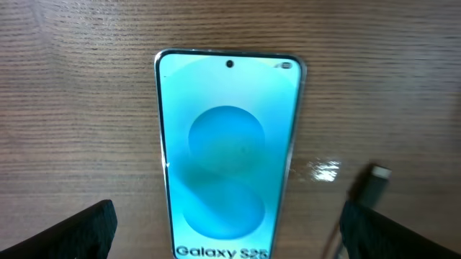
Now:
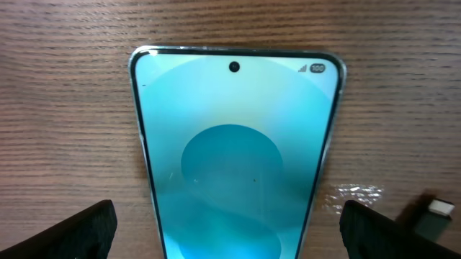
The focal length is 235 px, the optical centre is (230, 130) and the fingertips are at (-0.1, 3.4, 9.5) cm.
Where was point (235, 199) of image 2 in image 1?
[228, 167]
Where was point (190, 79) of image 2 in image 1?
[198, 73]
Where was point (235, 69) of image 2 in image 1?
[230, 65]
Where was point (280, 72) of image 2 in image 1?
[261, 68]
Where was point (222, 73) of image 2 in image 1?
[221, 68]
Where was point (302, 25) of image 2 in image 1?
[276, 36]
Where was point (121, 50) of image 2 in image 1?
[147, 51]
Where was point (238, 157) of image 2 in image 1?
[231, 131]
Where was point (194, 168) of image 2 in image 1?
[197, 141]
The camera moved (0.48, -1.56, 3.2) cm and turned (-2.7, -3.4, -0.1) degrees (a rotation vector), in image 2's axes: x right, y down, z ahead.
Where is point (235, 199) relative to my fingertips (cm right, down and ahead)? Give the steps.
In image 1: (228, 167)
Lens distortion: small
Corrected for the turn = (228, 167) rotated by (2.7, 3.4, 0.1) degrees = (242, 156)
Shift in y = 156 − 199 = -43 px
Pixels from centre = 156 − 130 = 26 px
Depth = (focal length × move down − pixels from centre × move ahead) / shift = (235 × (-1.56) − 26 × 3.2) / (-43) = (-366.6 − 83.2) / (-43) = -449.8 / (-43) = 10.5 cm
Right of the camera = (x − centre x) × depth / focal length = (235 − 230) × 10.5 / 235 = 0.2 cm
Down from the camera = (y − centre y) × depth / focal length = (199 − 130) × 10.5 / 235 = 3.1 cm
Offset = (right, down, depth) − fingertips = (0.2, 3.1, 10.5) − (-0.1, 3.4, 9.5) = (0.3, -0.3, 1.0) cm
Between the fingers? maybe
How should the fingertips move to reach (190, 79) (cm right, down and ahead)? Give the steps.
In image 1: (198, 73)
Lens distortion: small
Corrected for the turn = (198, 73) rotated by (2.7, 3.4, 0.1) degrees = (212, 61)
Shift in x = 212 − 190 = 22 px
Pixels from centre = 212 − 230 = -18 px
Depth = (focal length × move right − pixels from centre × move ahead) / shift = (235 × 0.48 − (-18) × 3.2) / 22 = (112.8 − (-57.6)) / 22 = 170.4 / 22 = 7.7 cm
Right of the camera = (x − centre x) × depth / focal length = (190 − 230) × 7.7 / 235 = -1.3 cm
Down from the camera = (y − centre y) × depth / focal length = (79 − 130) × 7.7 / 235 = -1.7 cm
Offset = (right, down, depth) − fingertips = (-1.3, -1.7, 7.7) − (-0.1, 3.4, 9.5) = (-1.2, -5.1, -1.8) cm
Between the fingers? no
